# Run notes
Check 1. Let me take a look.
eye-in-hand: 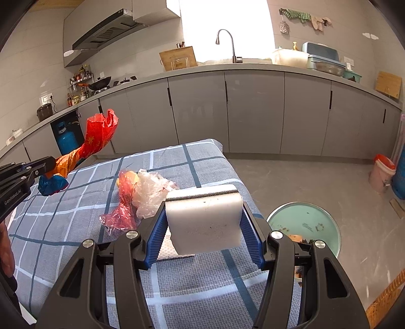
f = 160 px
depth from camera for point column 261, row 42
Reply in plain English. The distance between the lens and point column 261, row 42 is 1.119 metres.
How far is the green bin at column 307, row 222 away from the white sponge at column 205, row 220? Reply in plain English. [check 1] As the crow flies, the green bin at column 307, row 222 to the white sponge at column 205, row 220 is 0.431 metres.
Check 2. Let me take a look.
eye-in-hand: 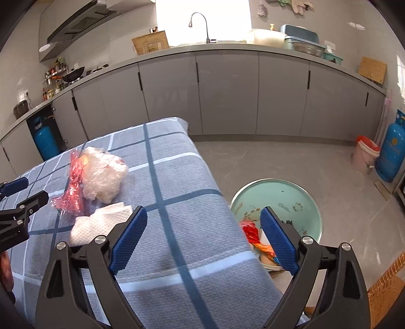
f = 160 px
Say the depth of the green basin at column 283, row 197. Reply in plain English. Judging by eye, the green basin at column 283, row 197 is 0.373 metres from the camera.
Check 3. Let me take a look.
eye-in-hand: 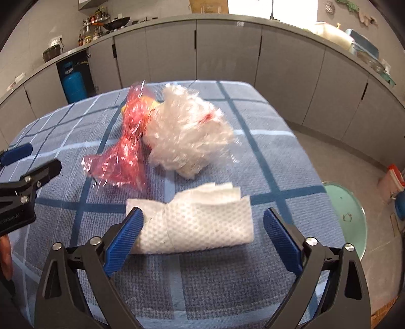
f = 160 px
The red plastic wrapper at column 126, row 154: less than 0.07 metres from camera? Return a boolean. False
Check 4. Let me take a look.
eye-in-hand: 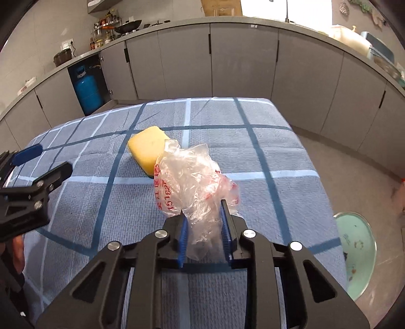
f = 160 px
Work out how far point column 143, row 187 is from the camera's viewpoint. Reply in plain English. The distance from the camera to point column 143, row 187 is 0.184 metres.
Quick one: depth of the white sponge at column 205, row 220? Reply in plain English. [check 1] From the lens, the white sponge at column 205, row 220 is about 0.105 metres away.
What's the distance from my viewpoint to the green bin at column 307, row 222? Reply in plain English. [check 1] The estimated depth of the green bin at column 307, row 222 from the camera is 0.371 metres.
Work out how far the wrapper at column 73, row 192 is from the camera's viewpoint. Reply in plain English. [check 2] From where the picture was taken, the wrapper at column 73, row 192 is about 0.184 metres away.
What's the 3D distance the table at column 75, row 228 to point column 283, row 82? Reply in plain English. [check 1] The distance separating the table at column 75, row 228 and point column 283, row 82 is roughly 1.269 metres.
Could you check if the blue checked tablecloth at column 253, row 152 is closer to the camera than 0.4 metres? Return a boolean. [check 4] True
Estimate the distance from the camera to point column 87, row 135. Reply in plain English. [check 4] Point column 87, row 135 is at a depth of 0.274 metres.
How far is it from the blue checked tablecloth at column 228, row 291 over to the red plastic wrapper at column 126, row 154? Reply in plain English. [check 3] The red plastic wrapper at column 126, row 154 lies at a distance from the blue checked tablecloth at column 228, row 291 of about 0.140 metres.
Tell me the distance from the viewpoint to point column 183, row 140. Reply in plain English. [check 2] The z-distance from the camera to point column 183, row 140 is 0.347 metres.
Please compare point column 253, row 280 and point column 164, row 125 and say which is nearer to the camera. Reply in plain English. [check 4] Between point column 253, row 280 and point column 164, row 125, the one more in the foreground is point column 253, row 280.
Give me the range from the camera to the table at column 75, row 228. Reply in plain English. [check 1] The estimated depth of the table at column 75, row 228 from the camera is 0.235 metres.
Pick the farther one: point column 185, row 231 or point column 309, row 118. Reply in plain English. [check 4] Of point column 185, row 231 and point column 309, row 118, the one farther from the camera is point column 309, row 118.
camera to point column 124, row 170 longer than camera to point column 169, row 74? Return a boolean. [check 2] False
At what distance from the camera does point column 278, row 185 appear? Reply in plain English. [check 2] Point column 278, row 185 has a depth from the camera of 0.362 metres.
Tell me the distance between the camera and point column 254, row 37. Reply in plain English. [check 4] Along the camera's viewing axis, point column 254, row 37 is 0.654 metres out.
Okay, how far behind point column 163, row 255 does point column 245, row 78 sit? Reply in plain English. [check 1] Relative to the camera, point column 245, row 78 is deeper than point column 163, row 255 by 0.736 metres.
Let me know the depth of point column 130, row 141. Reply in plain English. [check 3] The range from the camera to point column 130, row 141 is 0.142 metres.
